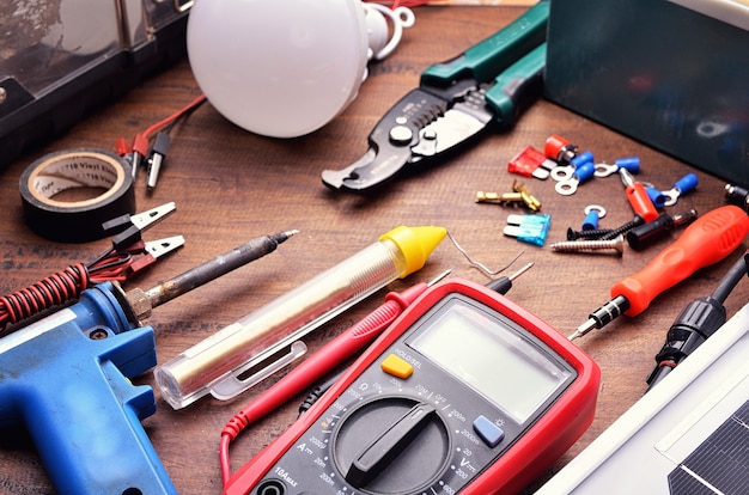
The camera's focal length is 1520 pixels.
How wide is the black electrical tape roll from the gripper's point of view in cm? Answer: 5cm
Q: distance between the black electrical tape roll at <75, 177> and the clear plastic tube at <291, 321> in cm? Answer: 14cm
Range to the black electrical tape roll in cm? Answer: 73cm
